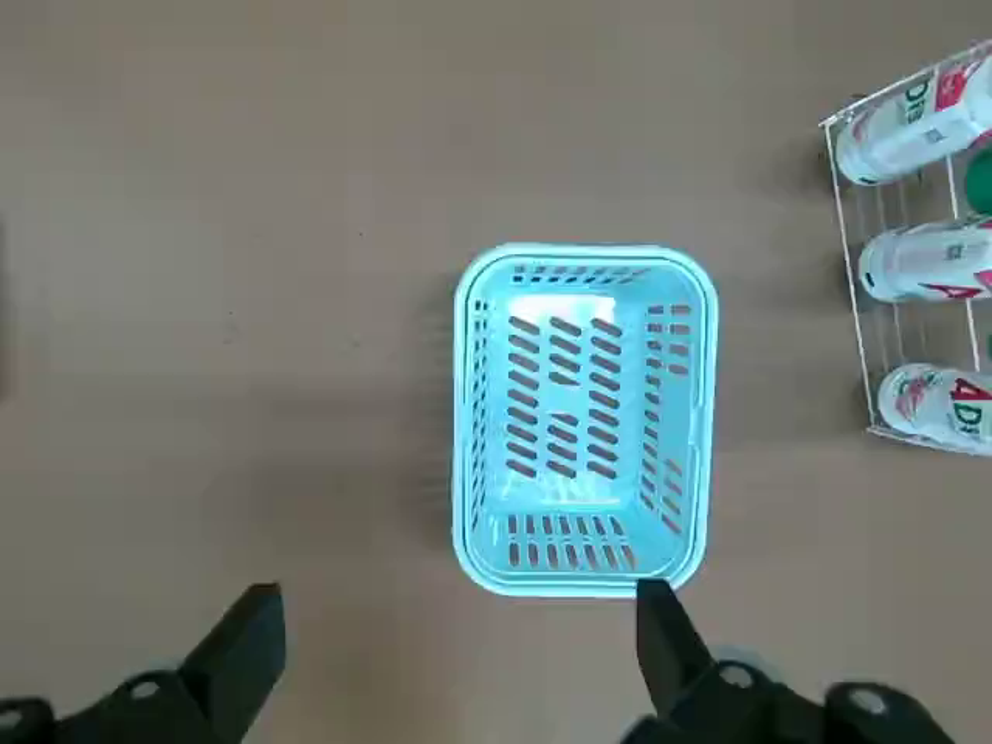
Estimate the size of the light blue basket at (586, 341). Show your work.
Actual size ≈ 27.1 cm
Edges: (582, 596), (586, 247)
Apparent size = √((586 − 582)² + (596 − 247)²) = 349 px
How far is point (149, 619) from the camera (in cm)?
62.7
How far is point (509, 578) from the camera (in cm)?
47.4
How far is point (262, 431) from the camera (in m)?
0.612
